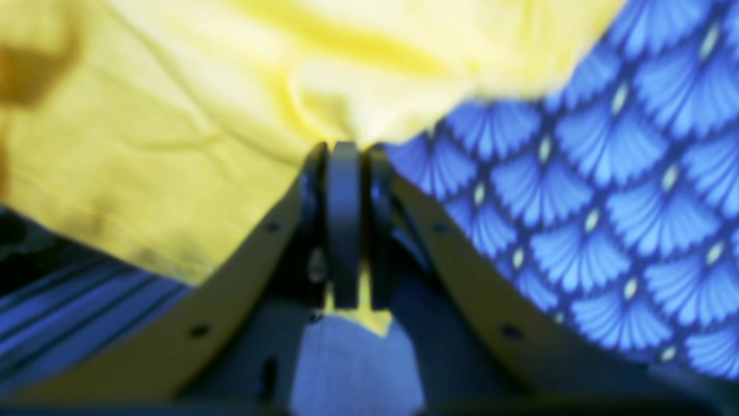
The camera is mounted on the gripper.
- the point at [158, 242] depth: 7.0in
- larger camera distance the point at [464, 325] or the point at [725, 245]: the point at [725, 245]
- the point at [58, 148] depth value: 6.8in
- the point at [450, 243] camera depth: 3.1in
- distance between the point at [464, 325] and the point at [58, 148]: 7.6in
- larger camera distance the point at [159, 172] or the point at [594, 13]: the point at [159, 172]
